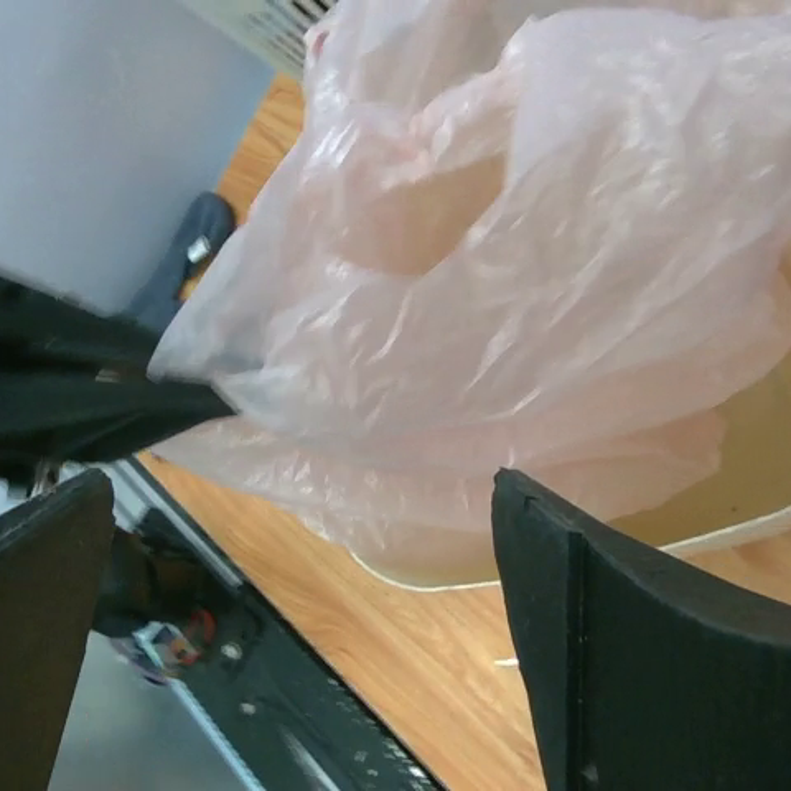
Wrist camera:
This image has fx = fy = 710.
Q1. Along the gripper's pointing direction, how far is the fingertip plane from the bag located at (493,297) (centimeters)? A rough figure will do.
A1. 7

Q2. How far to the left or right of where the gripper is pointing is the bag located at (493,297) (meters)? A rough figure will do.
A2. right: 0.05

